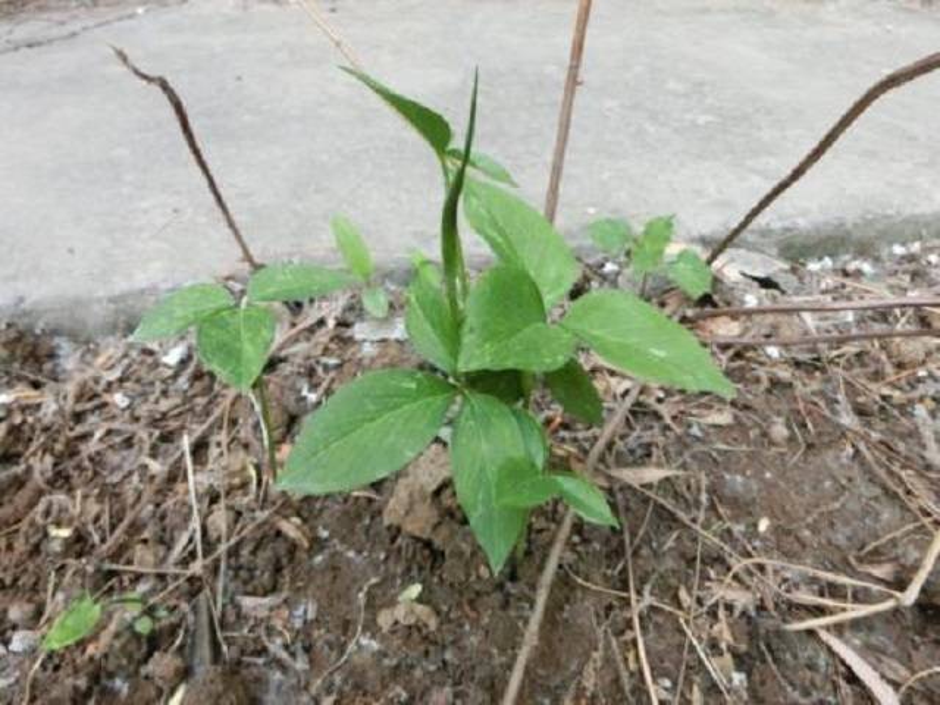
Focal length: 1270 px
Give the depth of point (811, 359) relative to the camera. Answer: approx. 73.9 cm
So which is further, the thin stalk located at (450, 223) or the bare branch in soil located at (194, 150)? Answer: the bare branch in soil
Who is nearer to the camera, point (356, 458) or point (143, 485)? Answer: point (356, 458)
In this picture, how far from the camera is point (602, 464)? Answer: approx. 66.1 cm
